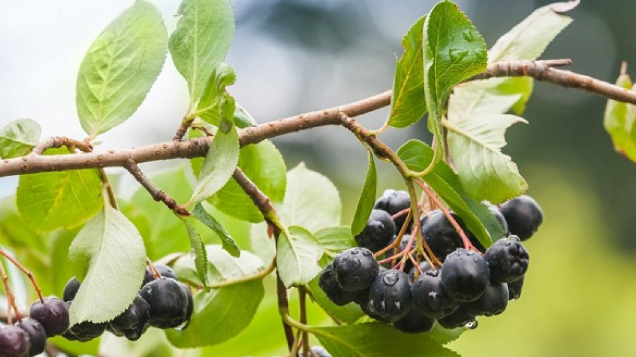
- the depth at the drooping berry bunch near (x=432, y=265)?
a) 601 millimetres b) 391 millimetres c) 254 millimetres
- c
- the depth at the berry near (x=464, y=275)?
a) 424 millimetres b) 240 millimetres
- b
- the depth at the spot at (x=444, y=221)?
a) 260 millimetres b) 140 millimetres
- a
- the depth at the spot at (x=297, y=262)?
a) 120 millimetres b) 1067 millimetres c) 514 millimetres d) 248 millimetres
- d
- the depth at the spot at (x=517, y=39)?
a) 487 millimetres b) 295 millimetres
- b
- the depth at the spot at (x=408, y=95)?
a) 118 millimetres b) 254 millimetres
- b
